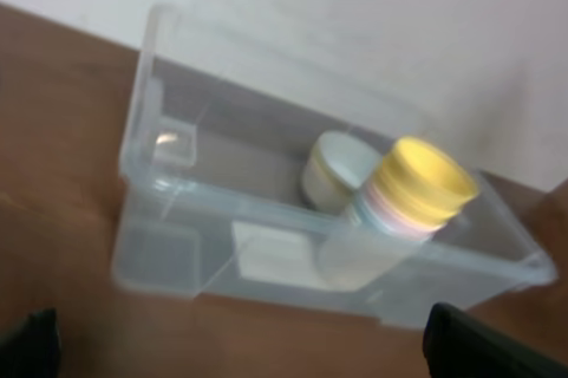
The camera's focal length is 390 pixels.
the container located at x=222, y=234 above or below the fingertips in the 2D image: above
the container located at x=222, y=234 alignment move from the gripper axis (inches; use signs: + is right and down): (-0.3, 2.7)
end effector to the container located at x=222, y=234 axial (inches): 5.9
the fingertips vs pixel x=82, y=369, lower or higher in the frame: higher
